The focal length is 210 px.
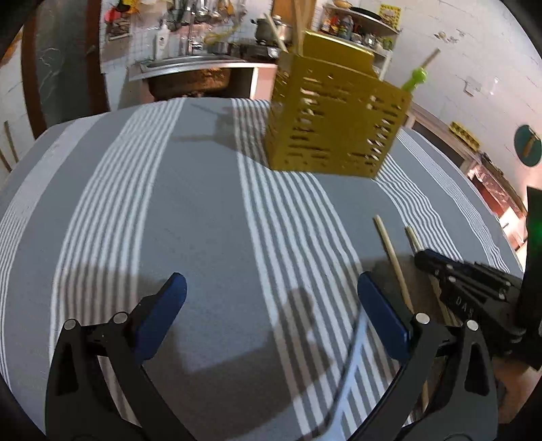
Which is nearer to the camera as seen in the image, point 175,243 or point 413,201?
point 175,243

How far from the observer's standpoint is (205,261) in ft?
0.479

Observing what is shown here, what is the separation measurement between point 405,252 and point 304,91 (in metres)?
0.188

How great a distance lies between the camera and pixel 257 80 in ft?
3.133

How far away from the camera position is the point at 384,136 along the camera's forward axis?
21.5 cm

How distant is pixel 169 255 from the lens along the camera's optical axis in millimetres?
142

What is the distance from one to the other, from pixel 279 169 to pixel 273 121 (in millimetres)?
56

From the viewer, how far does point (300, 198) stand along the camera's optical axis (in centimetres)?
20.7

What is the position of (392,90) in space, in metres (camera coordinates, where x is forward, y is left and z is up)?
(0.168, -0.132, 0.136)

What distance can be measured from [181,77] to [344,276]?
40.83 inches

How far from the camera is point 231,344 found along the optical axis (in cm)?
11.1

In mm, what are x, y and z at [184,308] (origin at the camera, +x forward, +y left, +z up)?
(120, 56, -60)

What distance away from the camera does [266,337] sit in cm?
11.8

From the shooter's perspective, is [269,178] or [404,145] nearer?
[269,178]

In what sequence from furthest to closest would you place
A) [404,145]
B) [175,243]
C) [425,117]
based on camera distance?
1. [425,117]
2. [404,145]
3. [175,243]

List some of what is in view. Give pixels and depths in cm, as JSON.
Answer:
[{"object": "sink", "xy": [190, 64], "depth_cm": 69.1}]

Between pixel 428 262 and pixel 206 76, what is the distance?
3.601ft

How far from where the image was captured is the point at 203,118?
0.288 meters
